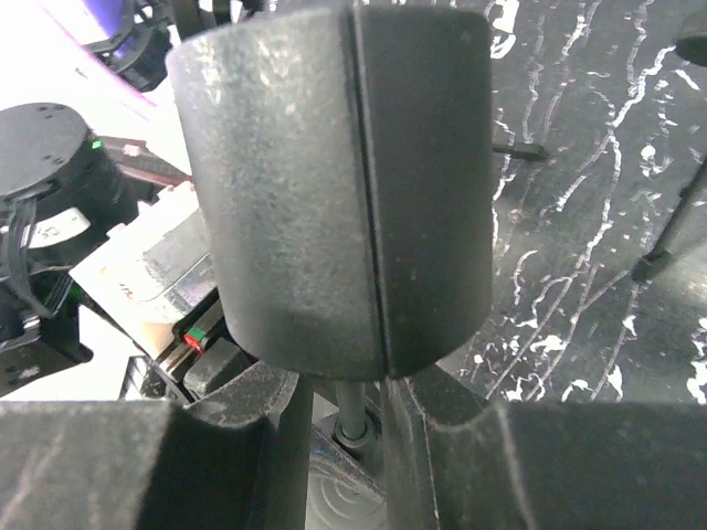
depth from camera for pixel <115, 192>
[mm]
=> 188 millimetres
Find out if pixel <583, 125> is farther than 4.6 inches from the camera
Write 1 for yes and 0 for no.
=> 1
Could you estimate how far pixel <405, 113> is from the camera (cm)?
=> 6.7 centimetres
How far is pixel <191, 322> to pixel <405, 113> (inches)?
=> 5.3 inches
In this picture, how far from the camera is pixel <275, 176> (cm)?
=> 6.4 centimetres
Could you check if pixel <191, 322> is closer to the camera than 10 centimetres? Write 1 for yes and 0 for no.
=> 0
